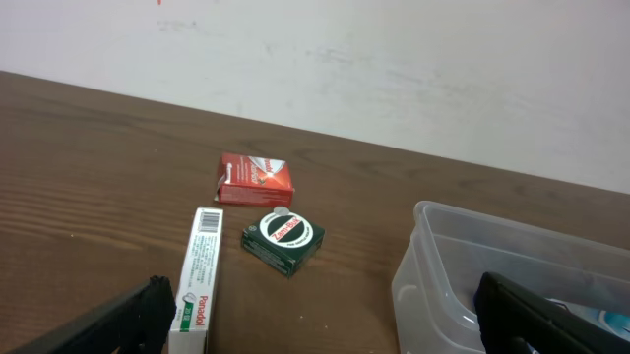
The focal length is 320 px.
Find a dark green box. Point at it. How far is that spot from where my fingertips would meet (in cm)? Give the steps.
Where the fingertips would meet: pixel (314, 291), depth ≈ 9.5 cm
Dark green box: pixel (283, 239), depth ≈ 31.9 cm
Ahead = object depth - fingertip depth = 31.9 - 9.5 = 22.4 cm
Right of the fingertips ≈ -3.4 cm
Down from the fingertips ≈ 2.7 cm
Total distance = √(ahead² + right² + down²) = √(22.4² + (-3.4)² + 2.7²) = 22.8 cm
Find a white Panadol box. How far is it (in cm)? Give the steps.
Location: (198, 279)
Edge pixels: (180, 278), (216, 284)
Span in the image = √((216 - 180)² + (284 - 278)²) = 36 px
Physical span ≈ 2.5 cm
Depth = focal length · physical span / span in the image = 320 · 2.5 / 36 = 22.2 cm
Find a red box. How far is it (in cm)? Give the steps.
Location: (254, 178)
Edge pixels: (219, 177), (291, 184)
Span in the image = √((291 - 219)² + (184 - 177)²) = 72 px
Physical span ≈ 8.7 cm
Depth = focal length · physical span / span in the image = 320 · 8.7 / 72 = 38.7 cm
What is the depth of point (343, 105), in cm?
59.6
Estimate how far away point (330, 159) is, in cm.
54.3
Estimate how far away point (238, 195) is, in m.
0.378
